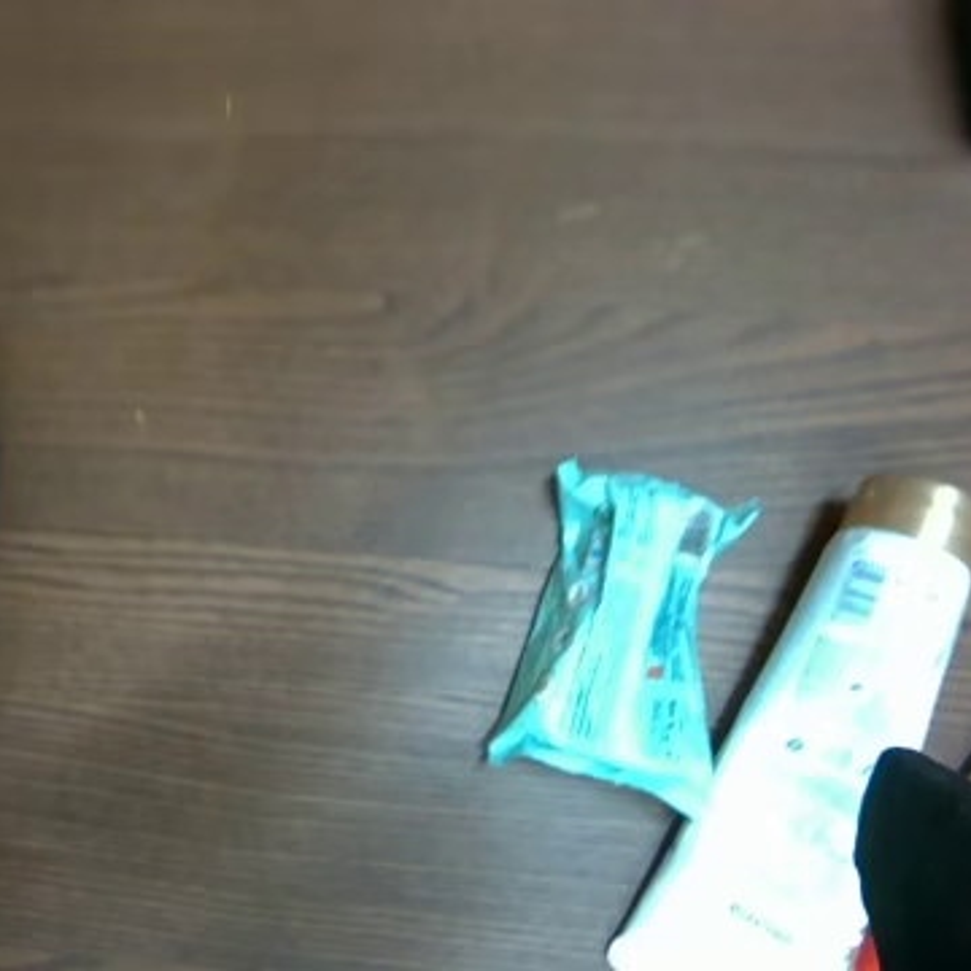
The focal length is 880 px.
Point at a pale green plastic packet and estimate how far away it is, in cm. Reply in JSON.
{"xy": [602, 718], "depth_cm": 32.0}
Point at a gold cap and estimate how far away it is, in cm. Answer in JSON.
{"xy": [902, 503], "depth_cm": 32.4}
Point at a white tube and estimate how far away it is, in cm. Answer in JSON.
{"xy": [751, 902], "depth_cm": 30.7}
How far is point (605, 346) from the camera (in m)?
0.390
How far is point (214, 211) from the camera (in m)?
0.413
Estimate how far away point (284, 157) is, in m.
0.421
